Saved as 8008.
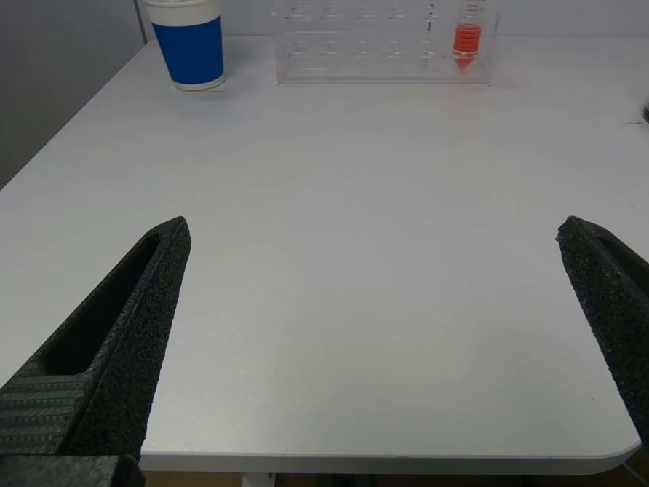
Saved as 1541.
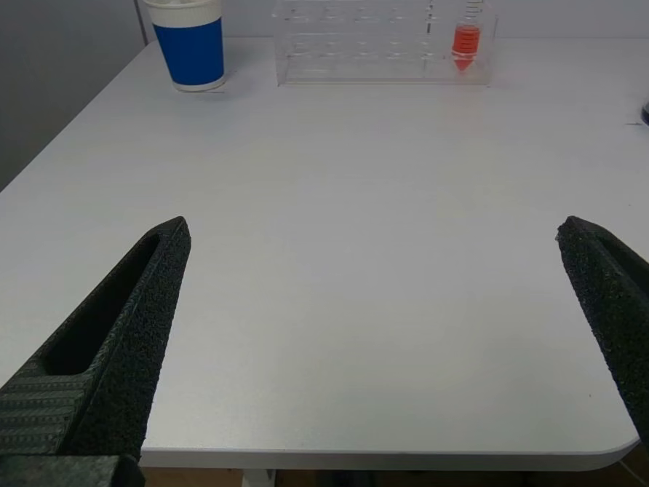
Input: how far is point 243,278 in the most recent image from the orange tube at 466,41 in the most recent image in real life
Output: 37.3 cm
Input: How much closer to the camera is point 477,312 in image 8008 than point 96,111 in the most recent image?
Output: 22.5 cm
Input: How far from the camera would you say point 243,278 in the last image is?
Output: 30.0 cm
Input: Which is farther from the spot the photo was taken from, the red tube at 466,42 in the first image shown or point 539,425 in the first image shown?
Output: the red tube at 466,42 in the first image shown
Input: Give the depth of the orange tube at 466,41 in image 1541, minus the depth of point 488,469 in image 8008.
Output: 29.1 cm
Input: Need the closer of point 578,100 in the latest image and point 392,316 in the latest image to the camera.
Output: point 392,316 in the latest image
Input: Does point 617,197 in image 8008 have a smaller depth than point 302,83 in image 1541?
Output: yes
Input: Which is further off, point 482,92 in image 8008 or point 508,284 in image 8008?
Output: point 482,92 in image 8008
